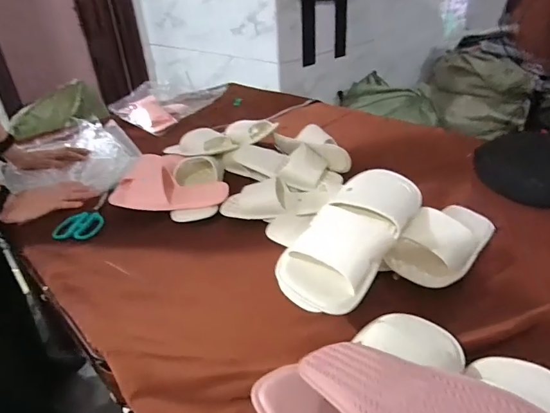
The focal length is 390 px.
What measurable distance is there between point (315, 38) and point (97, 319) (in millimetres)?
1976

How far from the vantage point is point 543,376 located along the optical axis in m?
0.391

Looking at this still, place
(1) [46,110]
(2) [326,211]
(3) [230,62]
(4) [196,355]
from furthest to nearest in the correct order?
(3) [230,62], (1) [46,110], (2) [326,211], (4) [196,355]

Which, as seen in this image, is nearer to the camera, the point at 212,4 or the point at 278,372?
the point at 278,372

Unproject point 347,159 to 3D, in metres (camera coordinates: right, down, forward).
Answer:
(0.153, -0.098, 0.822)

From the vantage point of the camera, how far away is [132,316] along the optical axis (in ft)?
1.852

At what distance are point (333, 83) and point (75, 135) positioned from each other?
162.6 cm

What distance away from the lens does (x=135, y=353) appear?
18.84 inches

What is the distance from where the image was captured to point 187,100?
1.375 m

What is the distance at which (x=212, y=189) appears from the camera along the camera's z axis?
81.6 cm

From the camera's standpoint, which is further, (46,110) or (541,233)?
(46,110)

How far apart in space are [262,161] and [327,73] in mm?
1636

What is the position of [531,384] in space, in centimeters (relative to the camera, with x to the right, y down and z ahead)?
(25.3, 17.5, 38.6)

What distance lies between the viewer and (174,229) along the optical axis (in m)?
0.721

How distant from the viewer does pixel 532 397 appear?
37.5 cm

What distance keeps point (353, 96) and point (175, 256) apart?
1983mm

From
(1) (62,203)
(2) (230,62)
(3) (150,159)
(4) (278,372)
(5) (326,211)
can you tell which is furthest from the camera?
(2) (230,62)

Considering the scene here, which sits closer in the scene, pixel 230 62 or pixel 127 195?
pixel 127 195

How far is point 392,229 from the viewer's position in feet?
1.769

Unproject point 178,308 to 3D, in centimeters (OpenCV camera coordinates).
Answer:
(-14.7, 15.5, 59.4)

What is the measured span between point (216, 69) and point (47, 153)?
1.639 metres

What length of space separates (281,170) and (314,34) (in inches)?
62.02

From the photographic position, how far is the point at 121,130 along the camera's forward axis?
45.79 inches
